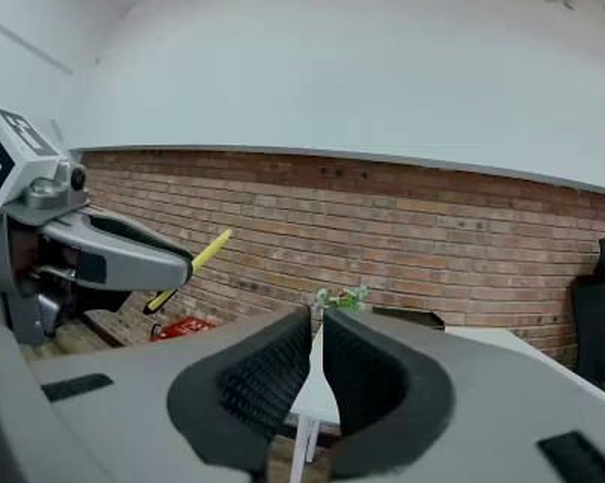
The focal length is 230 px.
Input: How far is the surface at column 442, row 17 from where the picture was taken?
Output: 66.2 cm.
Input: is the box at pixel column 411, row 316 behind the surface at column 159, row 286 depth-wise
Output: Yes.
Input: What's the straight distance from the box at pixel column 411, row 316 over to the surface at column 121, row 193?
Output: 200.7 cm.
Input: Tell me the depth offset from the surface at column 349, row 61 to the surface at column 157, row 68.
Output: 26.2 cm.
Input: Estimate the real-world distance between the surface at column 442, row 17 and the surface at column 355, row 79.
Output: 61.7 cm.
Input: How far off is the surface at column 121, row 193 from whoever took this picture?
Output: 146.4 cm.
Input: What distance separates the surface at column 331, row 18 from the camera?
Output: 77.4 cm.
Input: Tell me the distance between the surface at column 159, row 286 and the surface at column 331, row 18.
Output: 129.3 cm.
